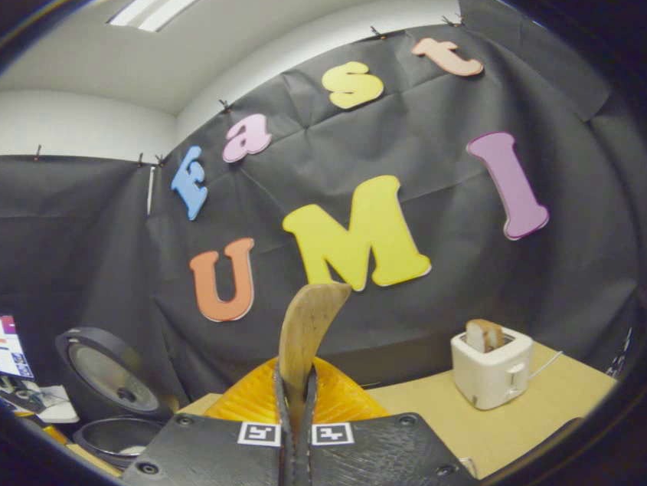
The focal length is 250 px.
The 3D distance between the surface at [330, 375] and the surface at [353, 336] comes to 57.2cm.
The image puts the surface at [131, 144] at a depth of 144.2cm.
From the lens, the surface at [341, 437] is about 5.9cm away.
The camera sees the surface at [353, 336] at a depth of 63.6cm.
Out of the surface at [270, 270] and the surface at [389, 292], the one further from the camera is the surface at [270, 270].
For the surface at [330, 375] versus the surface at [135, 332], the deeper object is the surface at [135, 332].
